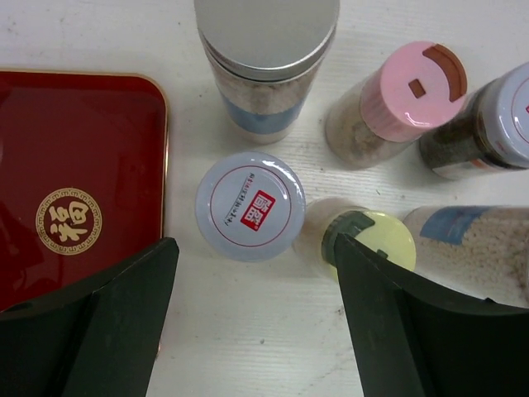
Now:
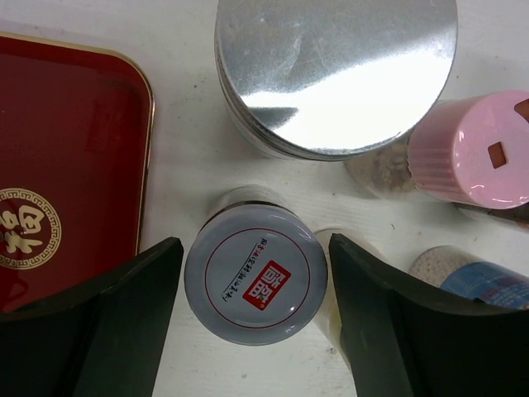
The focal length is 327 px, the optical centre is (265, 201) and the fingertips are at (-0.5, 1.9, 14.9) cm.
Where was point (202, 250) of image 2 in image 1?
[207, 186]
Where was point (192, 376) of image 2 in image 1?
[215, 344]
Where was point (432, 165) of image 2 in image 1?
[374, 106]
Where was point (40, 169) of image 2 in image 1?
[84, 171]
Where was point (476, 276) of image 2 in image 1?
[445, 214]
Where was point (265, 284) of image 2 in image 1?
[257, 210]
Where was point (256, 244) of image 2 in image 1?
[246, 178]
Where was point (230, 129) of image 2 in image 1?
[229, 124]
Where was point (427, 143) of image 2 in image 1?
[369, 93]
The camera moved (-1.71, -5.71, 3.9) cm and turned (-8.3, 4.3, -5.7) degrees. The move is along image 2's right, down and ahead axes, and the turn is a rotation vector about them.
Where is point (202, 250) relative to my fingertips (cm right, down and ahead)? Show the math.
Match in image 1: (207, 186)
Lens distortion: small
With the camera's turn undone = (207, 186) rotated by (8.3, -4.3, 5.7) degrees = (184, 130)
Parallax in y = 130 - 250 = -120 px
Pixels from centre = 130 - 201 = -71 px
Depth = (focal length * move down - pixels from centre * move ahead) / parallax = (327 * (-5.71) - (-71) * 3.9) / (-120) = (-1867.17 - (-276.9)) / (-120) = -1590.27 / (-120) = 13.3 cm
Right of the camera = (x - centre x) * depth / focal length = (202 - 265) * 13.3 / 327 = -2.6 cm
Down from the camera = (y - centre y) * depth / focal length = (250 - 201) * 13.3 / 327 = 2.0 cm
From the fingertips = (right, down, depth) - fingertips = (-2.6, 2.0, 13.3) - (-0.5, 1.9, 14.9) = (-2.1, 0.1, -1.6) cm
Would closing now pinch that exact spot? maybe
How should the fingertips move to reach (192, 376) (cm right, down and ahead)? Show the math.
Match in image 1: (215, 344)
Lens distortion: small
With the camera's turn undone = (215, 344) rotated by (8.3, -4.3, 5.7) degrees = (181, 286)
Parallax in y = 286 - 376 = -90 px
Pixels from centre = 286 - 201 = 85 px
Depth = (focal length * move down - pixels from centre * move ahead) / parallax = (327 * (-5.71) - 85 * 3.9) / (-90) = (-1867.17 - 331.5) / (-90) = -2198.67 / (-90) = 24.4 cm
Right of the camera: about -5.6 cm
Down from the camera: about 13.3 cm
From the fingertips = (right, down, depth) - fingertips = (-5.6, 13.3, 24.4) - (-0.5, 1.9, 14.9) = (-5.1, 11.4, 9.5) cm
Would closing now pinch that exact spot? no
